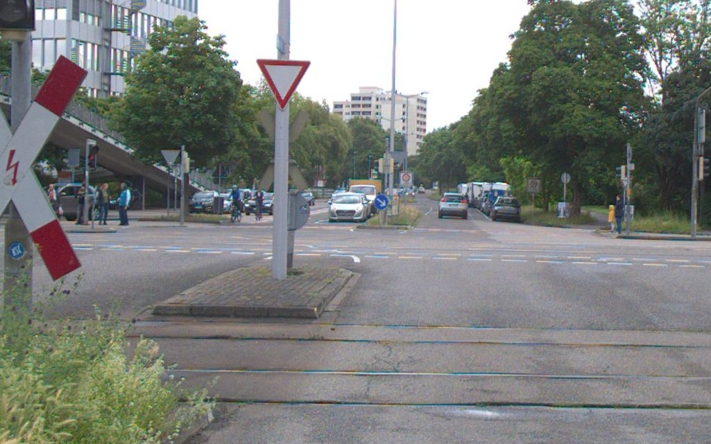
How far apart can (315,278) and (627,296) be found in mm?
4879

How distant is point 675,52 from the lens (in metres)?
66.2

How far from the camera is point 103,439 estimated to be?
5836 mm

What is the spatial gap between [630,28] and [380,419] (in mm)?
60583

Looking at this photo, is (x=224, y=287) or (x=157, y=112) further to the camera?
(x=157, y=112)

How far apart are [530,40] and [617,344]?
5747cm

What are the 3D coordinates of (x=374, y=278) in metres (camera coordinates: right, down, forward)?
(0.31, 0.88, 18.26)

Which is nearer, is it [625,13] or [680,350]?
[680,350]

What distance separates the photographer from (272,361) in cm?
1019

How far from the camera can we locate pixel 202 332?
12.3 metres

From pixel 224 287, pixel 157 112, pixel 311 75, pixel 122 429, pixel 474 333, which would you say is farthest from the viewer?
pixel 157 112

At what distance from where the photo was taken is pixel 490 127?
220 ft

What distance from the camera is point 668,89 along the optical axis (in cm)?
6154

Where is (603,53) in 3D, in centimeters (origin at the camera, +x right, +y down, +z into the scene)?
(1454, -942, 6485)

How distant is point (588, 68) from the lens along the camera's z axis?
64667mm

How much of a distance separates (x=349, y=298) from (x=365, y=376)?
234 inches

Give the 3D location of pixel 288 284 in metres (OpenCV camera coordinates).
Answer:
(-0.97, 0.86, 16.41)

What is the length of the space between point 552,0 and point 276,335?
5768 centimetres

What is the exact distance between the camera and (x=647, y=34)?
65.8 metres

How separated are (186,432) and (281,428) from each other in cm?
166

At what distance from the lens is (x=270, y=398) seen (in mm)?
8394

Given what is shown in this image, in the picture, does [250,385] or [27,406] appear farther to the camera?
[250,385]

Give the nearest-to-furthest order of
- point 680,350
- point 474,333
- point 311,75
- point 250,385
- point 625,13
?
point 250,385, point 680,350, point 474,333, point 311,75, point 625,13
